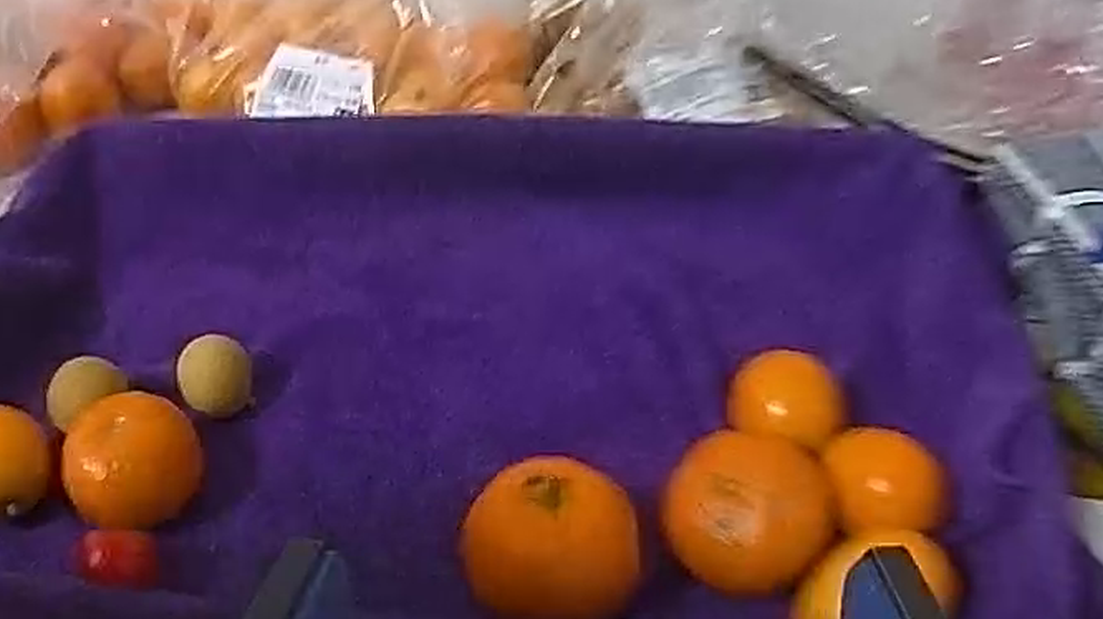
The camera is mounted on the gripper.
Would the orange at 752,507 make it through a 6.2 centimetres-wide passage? yep
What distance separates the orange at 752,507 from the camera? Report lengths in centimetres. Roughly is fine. About 24 centimetres.
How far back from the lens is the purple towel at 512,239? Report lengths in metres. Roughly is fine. 0.36 metres, roughly.
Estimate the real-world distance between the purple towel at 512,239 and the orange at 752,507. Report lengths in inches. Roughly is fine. I get 6 inches.
